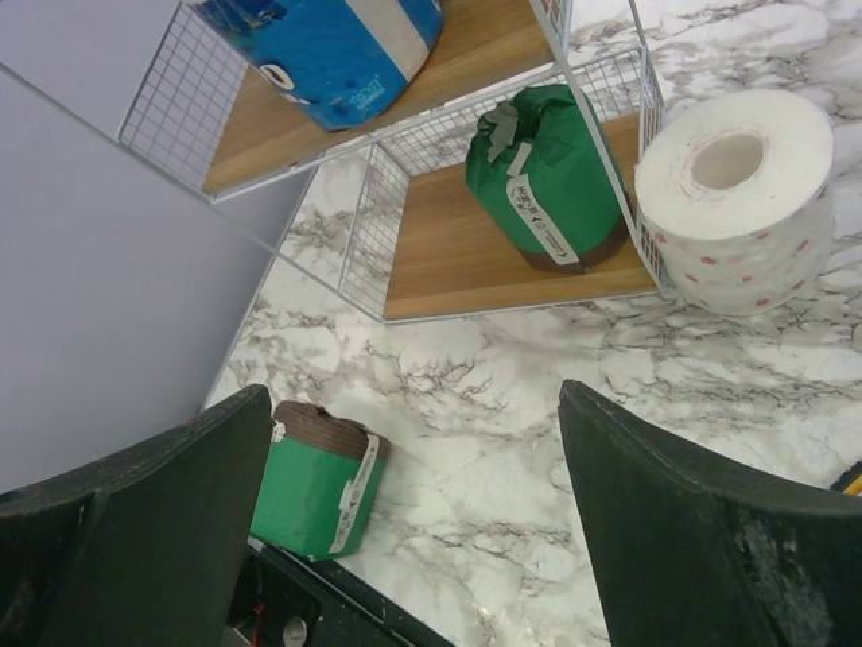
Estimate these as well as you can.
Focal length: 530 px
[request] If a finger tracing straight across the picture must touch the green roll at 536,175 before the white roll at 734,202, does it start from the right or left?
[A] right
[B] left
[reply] [B] left
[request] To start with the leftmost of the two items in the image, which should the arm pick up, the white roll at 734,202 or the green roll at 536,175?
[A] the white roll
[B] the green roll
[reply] [B] the green roll
